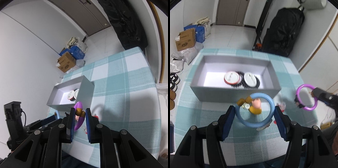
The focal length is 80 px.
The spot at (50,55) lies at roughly 4 feet from the camera.
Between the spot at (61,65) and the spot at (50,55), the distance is 1 foot.
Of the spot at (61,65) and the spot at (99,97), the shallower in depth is the spot at (99,97).
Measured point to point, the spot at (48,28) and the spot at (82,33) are 4 feet apart.
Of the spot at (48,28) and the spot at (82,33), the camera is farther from the spot at (82,33).
